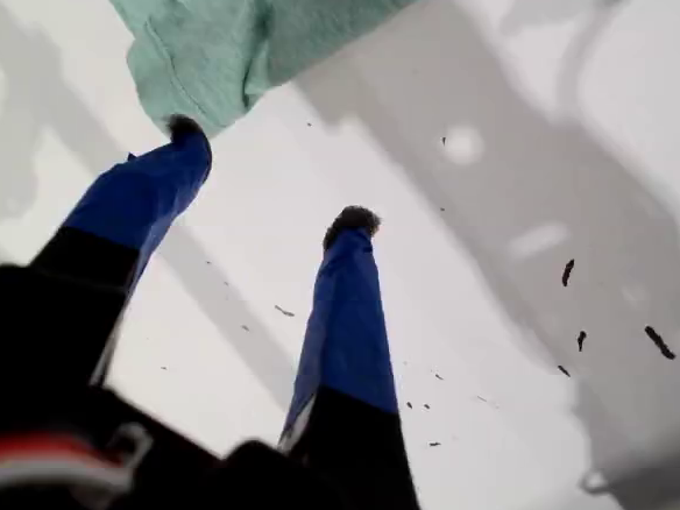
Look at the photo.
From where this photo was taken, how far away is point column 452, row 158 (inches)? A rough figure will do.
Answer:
Around 8 in
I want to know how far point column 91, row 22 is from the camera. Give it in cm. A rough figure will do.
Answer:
Around 23 cm
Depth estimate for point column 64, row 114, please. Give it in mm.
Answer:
Around 263 mm
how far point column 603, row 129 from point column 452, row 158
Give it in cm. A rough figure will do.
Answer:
Around 5 cm
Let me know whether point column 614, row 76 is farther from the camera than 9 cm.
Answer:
Yes
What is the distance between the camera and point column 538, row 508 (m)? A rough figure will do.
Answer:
Around 0.28 m
